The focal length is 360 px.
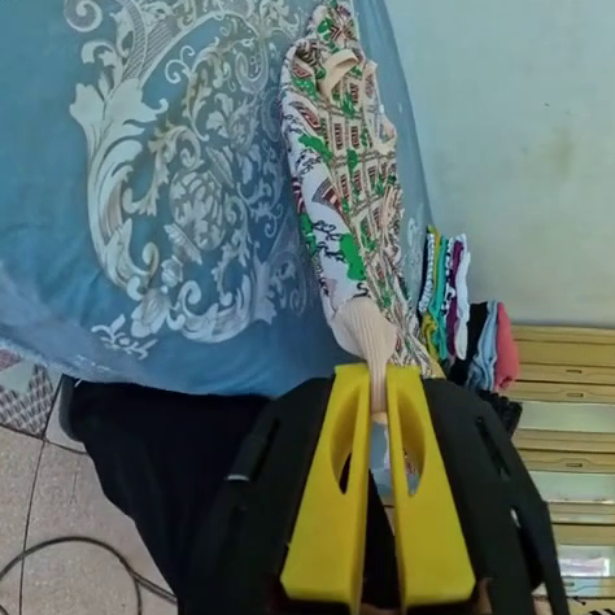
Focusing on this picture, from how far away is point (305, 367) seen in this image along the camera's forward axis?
475mm

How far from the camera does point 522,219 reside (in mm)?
1362

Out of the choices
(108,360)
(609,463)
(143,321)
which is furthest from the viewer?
(609,463)

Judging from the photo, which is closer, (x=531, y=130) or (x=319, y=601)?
(x=319, y=601)

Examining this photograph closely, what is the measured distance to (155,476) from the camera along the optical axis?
15.85 inches

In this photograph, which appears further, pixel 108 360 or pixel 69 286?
pixel 108 360

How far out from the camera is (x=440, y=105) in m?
1.073

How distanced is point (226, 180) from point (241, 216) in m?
0.040

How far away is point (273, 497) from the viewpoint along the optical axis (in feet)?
0.238

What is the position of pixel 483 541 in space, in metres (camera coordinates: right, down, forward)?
(0.034, 0.045, 0.055)

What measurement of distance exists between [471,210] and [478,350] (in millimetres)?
615

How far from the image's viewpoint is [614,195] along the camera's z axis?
1.070m

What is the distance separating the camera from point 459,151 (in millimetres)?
1200

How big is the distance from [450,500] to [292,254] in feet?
1.327

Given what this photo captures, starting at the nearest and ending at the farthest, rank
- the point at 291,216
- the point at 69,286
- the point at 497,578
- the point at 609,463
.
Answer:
the point at 497,578, the point at 69,286, the point at 291,216, the point at 609,463

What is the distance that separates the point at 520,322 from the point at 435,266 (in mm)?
1137

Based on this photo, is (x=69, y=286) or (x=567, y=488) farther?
(x=567, y=488)

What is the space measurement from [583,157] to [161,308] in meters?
1.409

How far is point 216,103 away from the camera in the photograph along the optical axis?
1.102 ft

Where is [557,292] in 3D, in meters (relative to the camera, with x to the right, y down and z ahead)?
(1.322, -0.133, 1.661)

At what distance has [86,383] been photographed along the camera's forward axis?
592 mm

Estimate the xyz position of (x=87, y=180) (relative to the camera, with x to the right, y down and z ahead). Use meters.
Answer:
(-0.148, -0.088, 0.220)

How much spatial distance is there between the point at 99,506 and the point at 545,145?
1.710 metres
